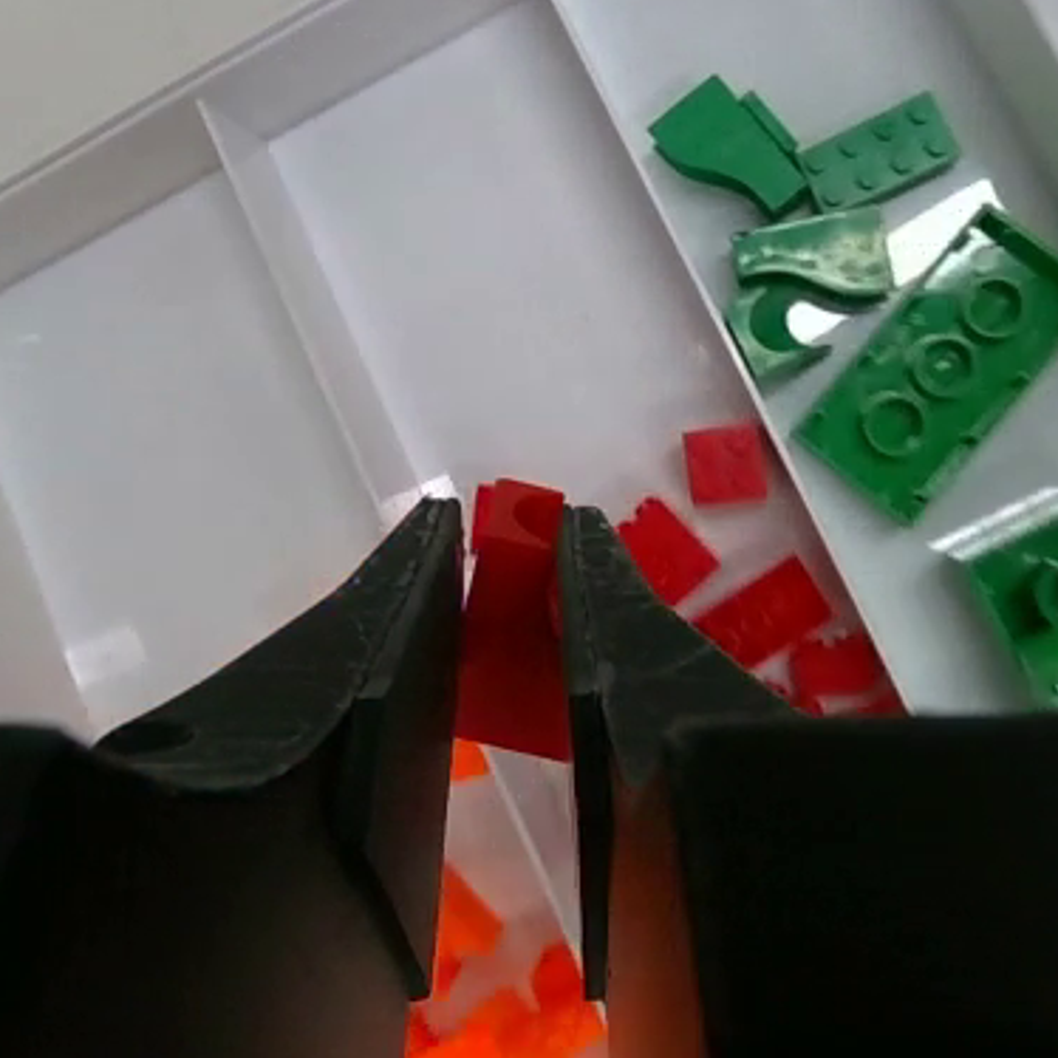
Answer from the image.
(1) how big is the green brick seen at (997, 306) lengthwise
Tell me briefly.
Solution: Approximately 6.2 cm.
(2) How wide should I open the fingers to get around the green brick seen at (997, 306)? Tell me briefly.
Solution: 3.1 cm
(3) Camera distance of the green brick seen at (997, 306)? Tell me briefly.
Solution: Close to 23.3 cm.
